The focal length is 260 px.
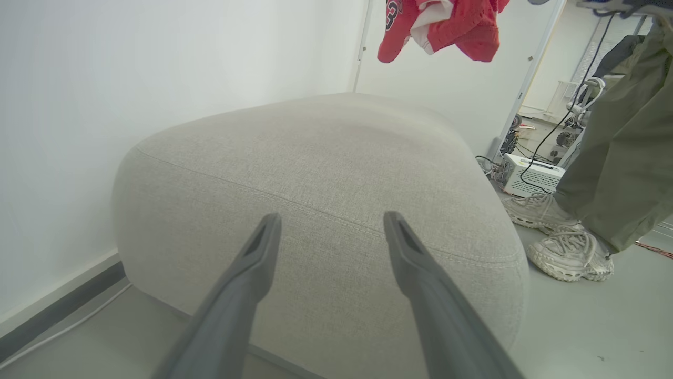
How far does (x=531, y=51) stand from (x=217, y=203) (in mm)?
1586

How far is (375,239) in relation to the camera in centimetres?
24.6

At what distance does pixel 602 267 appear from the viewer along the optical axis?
72.6cm

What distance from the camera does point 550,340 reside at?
1.839 feet

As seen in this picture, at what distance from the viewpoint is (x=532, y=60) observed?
1208mm

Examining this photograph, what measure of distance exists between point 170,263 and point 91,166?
0.28 meters

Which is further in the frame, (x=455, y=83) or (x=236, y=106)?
(x=455, y=83)

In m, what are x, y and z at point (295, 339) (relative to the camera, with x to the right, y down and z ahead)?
(-0.049, 0.161, 0.293)

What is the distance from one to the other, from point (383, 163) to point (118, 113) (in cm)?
47.0

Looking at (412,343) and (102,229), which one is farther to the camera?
(102,229)

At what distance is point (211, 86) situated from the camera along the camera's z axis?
0.61 metres

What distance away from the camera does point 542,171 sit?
1.17 meters

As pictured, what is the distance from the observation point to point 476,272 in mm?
233

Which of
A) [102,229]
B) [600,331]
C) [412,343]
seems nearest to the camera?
[412,343]

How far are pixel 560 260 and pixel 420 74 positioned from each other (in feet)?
3.76

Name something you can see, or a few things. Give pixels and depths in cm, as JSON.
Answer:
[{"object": "red garment", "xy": [447, 26], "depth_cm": 37.7}]

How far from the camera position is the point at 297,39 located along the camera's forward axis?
35.10 inches

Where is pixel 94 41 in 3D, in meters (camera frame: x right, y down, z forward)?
(-0.365, -0.237, 0.359)
